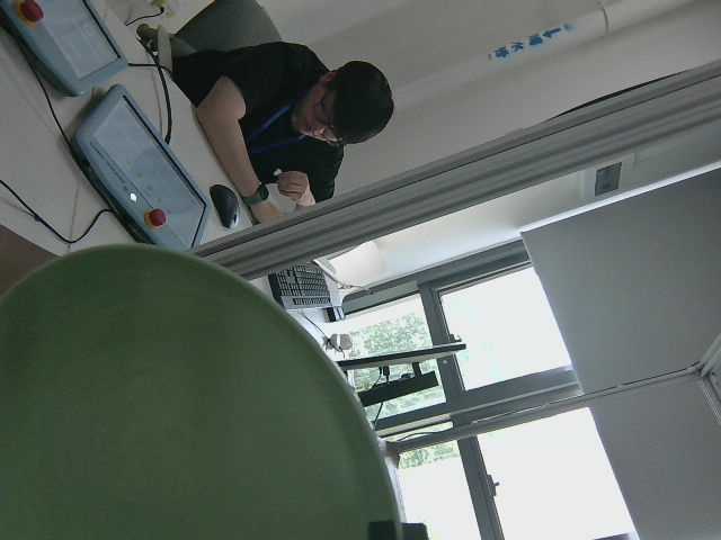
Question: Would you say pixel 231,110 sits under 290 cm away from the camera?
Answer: Yes.

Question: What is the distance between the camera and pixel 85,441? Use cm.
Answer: It's roughly 19.8 cm from the lens.

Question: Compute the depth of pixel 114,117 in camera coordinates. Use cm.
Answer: Looks like 89.2 cm.

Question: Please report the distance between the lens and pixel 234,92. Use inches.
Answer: It's roughly 50.1 in from the lens.

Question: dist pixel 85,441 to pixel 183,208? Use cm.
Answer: Just about 87.9 cm.

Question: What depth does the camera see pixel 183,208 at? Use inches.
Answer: Approximately 40.2 in.

